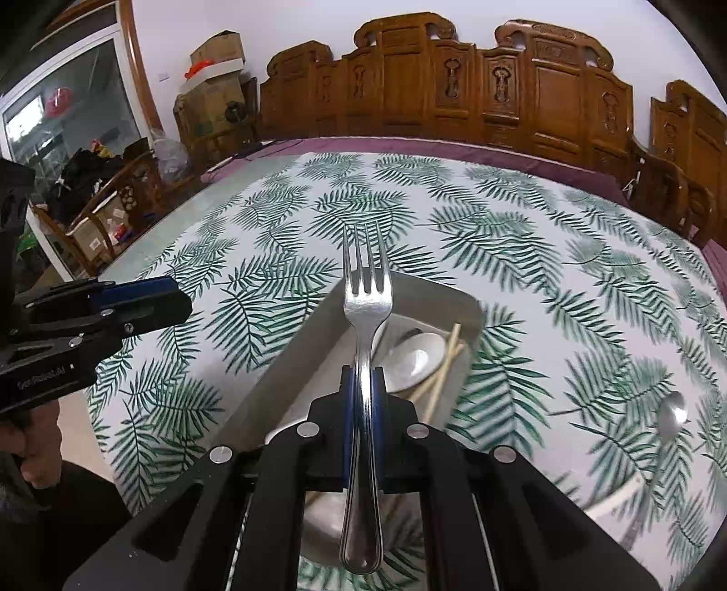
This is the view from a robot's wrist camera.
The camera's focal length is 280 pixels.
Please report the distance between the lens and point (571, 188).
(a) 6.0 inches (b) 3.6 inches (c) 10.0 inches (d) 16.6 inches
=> d
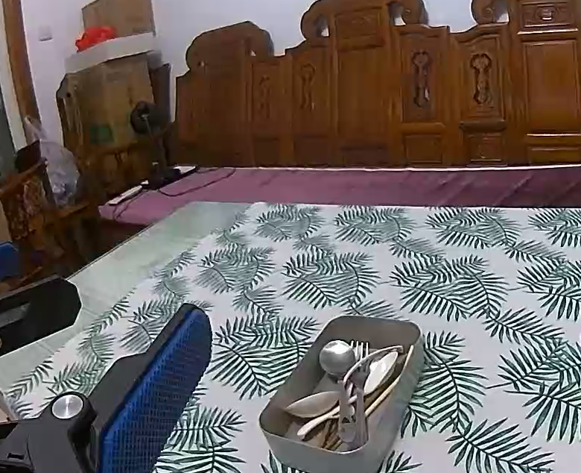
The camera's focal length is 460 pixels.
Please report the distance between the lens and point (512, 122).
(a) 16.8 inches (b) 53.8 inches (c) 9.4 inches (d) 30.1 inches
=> b
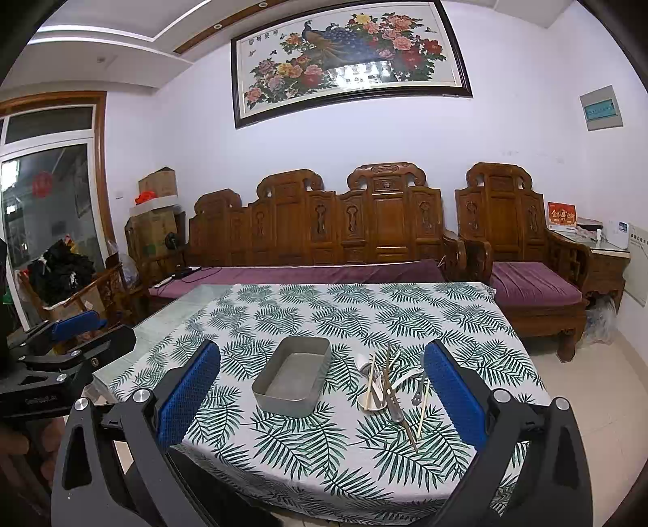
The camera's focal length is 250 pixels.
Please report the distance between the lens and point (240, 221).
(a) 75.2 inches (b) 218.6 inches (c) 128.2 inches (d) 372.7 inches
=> a
